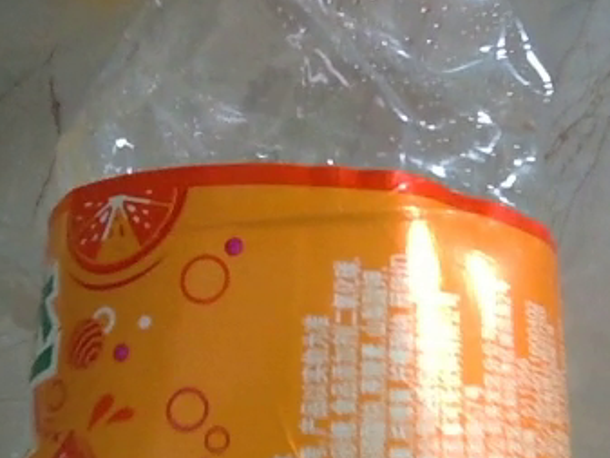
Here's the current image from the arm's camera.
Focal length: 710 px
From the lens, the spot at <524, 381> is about 0.07 meters away.
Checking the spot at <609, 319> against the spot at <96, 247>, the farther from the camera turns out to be the spot at <609, 319>.
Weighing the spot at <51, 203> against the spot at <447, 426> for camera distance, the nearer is the spot at <447, 426>.
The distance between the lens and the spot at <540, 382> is 0.07 meters.
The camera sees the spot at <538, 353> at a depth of 0.07 meters.
